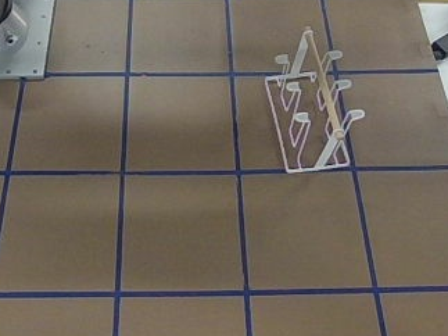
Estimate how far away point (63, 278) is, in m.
0.96
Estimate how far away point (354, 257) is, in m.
0.97
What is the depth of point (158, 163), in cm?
107.0
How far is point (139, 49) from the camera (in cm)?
121.3
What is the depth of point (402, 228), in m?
1.00
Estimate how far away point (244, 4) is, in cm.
127.7
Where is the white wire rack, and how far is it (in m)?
(312, 122), 1.117 m
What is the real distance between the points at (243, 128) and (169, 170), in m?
0.19
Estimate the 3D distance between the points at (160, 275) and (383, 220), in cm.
45.0
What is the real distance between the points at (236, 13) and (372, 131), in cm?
42.3
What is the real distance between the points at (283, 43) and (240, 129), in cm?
25.5
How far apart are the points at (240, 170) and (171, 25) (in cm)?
40.6
